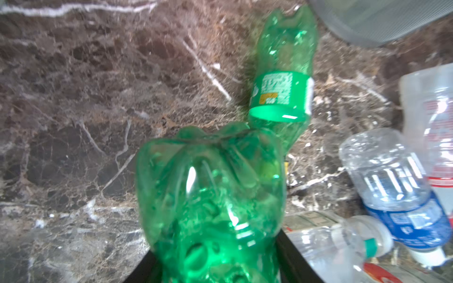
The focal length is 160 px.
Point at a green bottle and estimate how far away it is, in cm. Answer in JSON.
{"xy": [282, 95], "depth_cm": 14.2}
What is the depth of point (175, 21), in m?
0.186
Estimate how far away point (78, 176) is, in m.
0.159
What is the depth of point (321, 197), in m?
0.212
